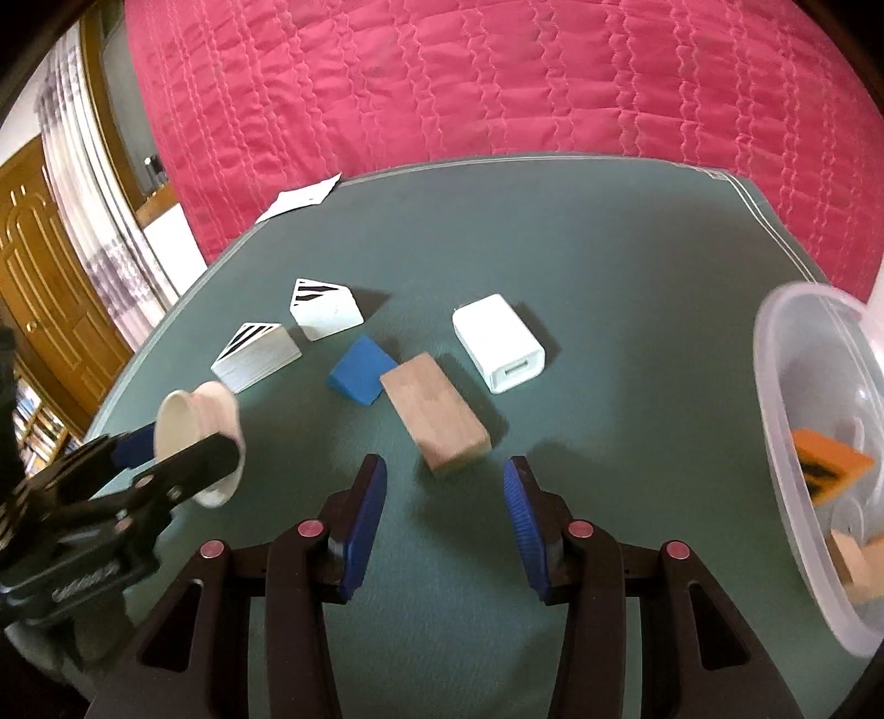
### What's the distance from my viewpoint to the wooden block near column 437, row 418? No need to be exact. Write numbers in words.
Six inches

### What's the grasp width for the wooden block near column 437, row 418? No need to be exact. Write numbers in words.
One inch

